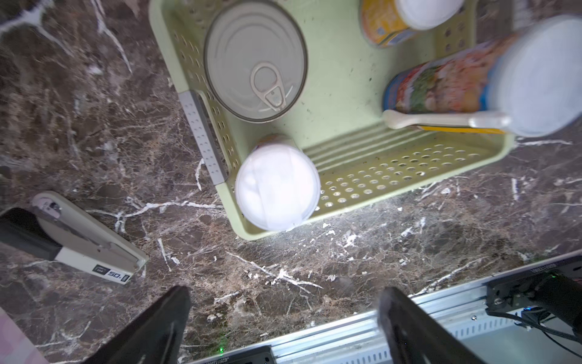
Euclidean distance to the white lid at column 277, row 186 from fingertips = 8cm
